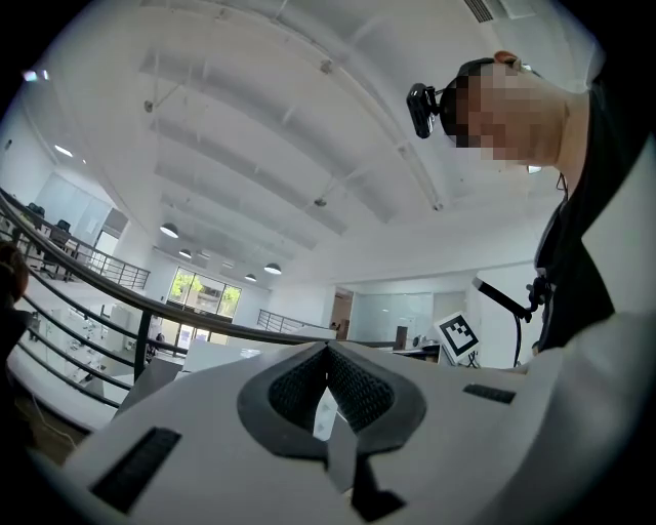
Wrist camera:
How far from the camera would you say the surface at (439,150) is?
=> 1.64 m
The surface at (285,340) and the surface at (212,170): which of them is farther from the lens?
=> The surface at (212,170)
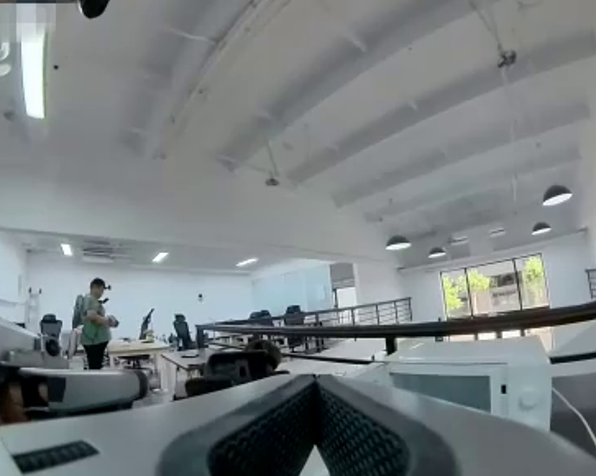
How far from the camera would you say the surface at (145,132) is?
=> 2.99 m
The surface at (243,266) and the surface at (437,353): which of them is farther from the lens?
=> The surface at (243,266)
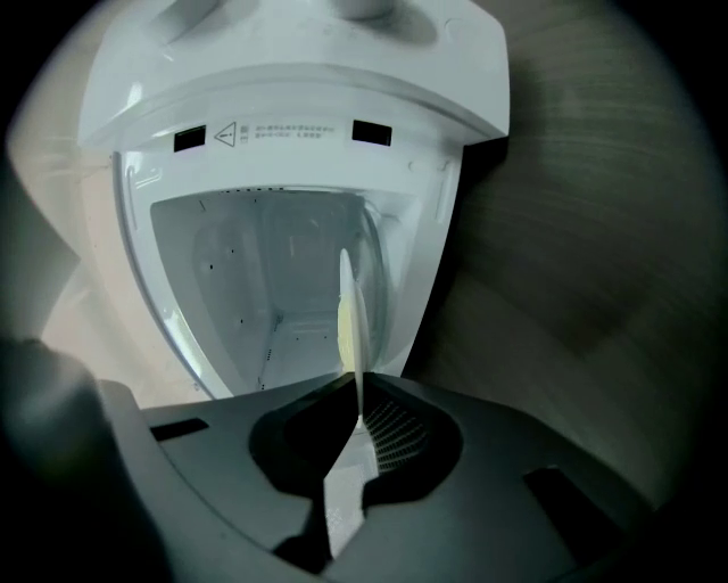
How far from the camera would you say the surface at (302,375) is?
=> 0.29 m
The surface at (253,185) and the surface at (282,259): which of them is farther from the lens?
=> The surface at (282,259)
